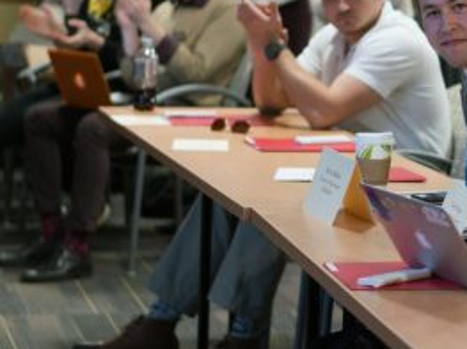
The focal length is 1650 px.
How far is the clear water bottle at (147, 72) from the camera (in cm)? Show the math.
Edge pixels: (147, 36), (144, 109)
Physical span ≈ 24.0 cm
Apparent span = √((147 - 144)² + (109 - 36)²) = 73 px
Distance from the camera = focal length · physical span / apparent span = 1650 · 24.0 / 73 = 542.5 cm
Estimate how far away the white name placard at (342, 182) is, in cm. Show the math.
Edge pixels: (332, 149), (332, 224)
Physical span ≈ 15.7 cm
Apparent span = 224 - 149 = 75 px
Distance from the camera = focal length · physical span / apparent span = 1650 · 15.7 / 75 = 345.4 cm
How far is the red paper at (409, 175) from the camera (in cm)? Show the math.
Edge pixels: (389, 173), (425, 177)
Physical span ≈ 8.8 cm
Apparent span = √((425 - 389)² + (177 - 173)²) = 36 px
Distance from the camera = focal length · physical span / apparent span = 1650 · 8.8 / 36 = 403.3 cm
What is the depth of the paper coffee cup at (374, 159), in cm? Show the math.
Edge pixels: (374, 132), (374, 185)
Physical span ≈ 11.9 cm
Apparent span = 185 - 132 = 53 px
Distance from the camera = focal length · physical span / apparent span = 1650 · 11.9 / 53 = 370.5 cm
